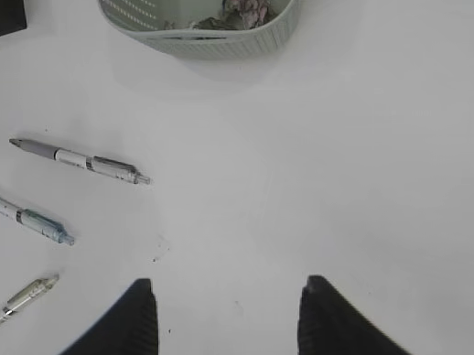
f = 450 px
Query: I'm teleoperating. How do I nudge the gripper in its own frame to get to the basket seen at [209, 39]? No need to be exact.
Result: left by 0.01 meters, up by 0.04 meters and forward by 0.24 meters
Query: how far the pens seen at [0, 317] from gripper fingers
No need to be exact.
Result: about 0.40 meters
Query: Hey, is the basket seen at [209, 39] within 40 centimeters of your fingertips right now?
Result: yes
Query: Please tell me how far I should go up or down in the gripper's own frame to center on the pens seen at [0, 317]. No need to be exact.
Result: down by 0.22 meters
